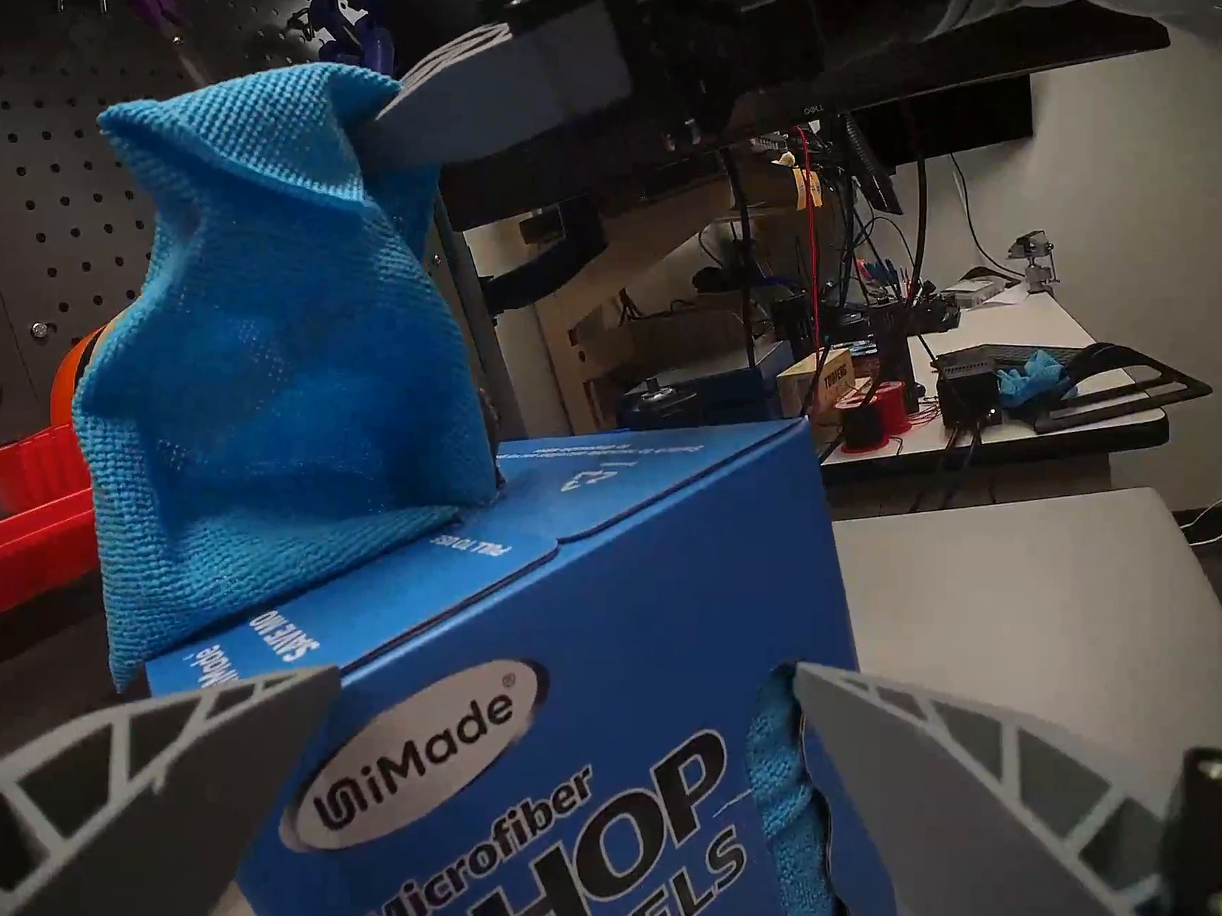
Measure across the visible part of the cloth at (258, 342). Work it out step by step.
Actual span ≈ 12.7 cm
Opposite edges: (208, 87), (306, 586)
Span in pixels = √((306 − 208)² + (586 − 87)²) = 509 px
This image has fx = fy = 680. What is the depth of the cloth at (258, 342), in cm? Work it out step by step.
Depth = focal length × actual span ÷ span in pixels = 680 × 12.7 ÷ 509 = 17.0 cm
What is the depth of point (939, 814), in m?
0.08
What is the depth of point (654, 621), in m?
0.16
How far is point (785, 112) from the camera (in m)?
0.50
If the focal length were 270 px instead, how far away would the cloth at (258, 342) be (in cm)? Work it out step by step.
Depth = focal length × actual span ÷ span in pixels = 270 × 12.7 ÷ 509 = 6.7 cm
